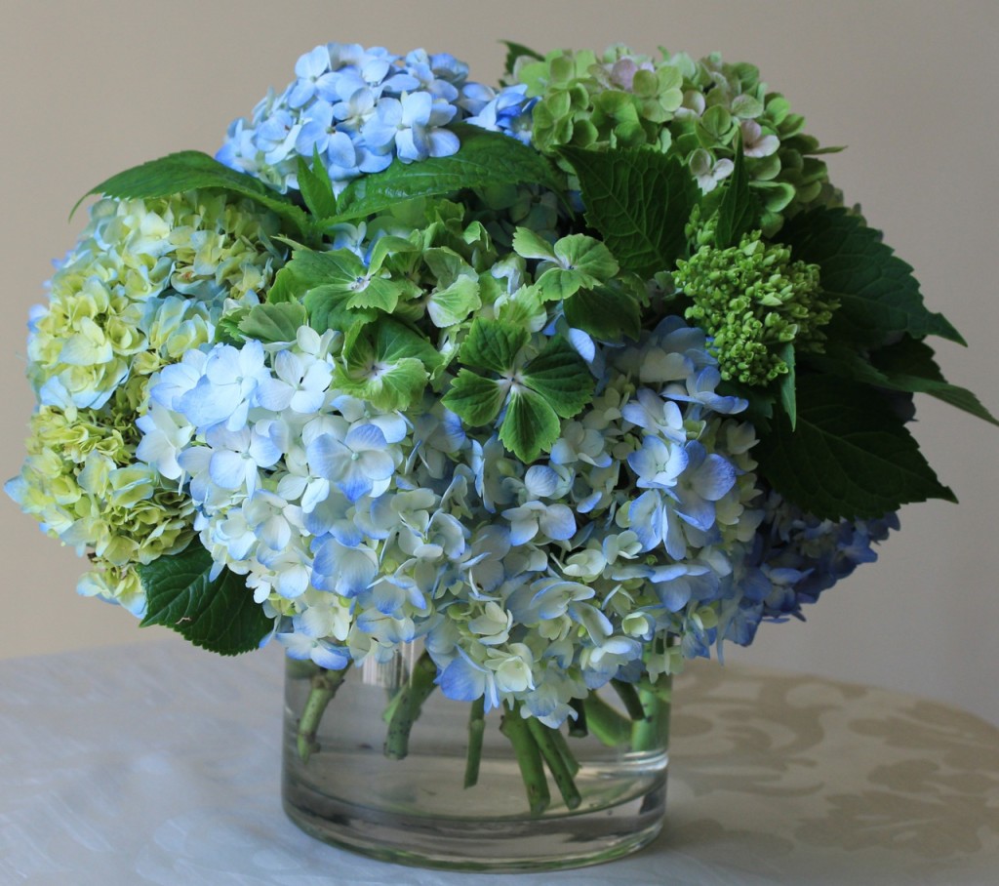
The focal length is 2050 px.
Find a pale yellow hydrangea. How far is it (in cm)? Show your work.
Pixel: (115, 360)
Endpoints: (79, 587), (180, 195)
Size in the image = √((180 - 79)² + (587 - 195)²) = 405 px
True size ≈ 15.8 cm
Depth = focal length × true size / size in the image = 2050 × 15.8 / 405 = 80.0 cm
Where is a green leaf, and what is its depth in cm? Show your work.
Pixel: (194, 179)
Endpoints: (88, 191), (307, 217)
Size in the image = √((307 - 88)² + (217 - 191)²) = 221 px
True size ≈ 8.7 cm
Depth = focal length × true size / size in the image = 2050 × 8.7 / 221 = 80.7 cm
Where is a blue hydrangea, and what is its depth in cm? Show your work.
Pixel: (366, 115)
Endpoints: (224, 141), (525, 88)
Size in the image = √((525 - 224)² + (141 - 88)²) = 306 px
True size ≈ 12.0 cm
Depth = focal length × true size / size in the image = 2050 × 12.0 / 306 = 80.4 cm
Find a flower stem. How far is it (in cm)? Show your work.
Pixel: (527, 759)
Endpoints: (507, 704), (543, 810)
Size in the image = √((543 - 507)² + (810 - 704)²) = 112 px
True size ≈ 4.6 cm
Depth = focal length × true size / size in the image = 2050 × 4.6 / 112 = 84.2 cm
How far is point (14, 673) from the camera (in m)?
1.083
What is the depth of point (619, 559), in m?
0.757
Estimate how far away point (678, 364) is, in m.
0.751
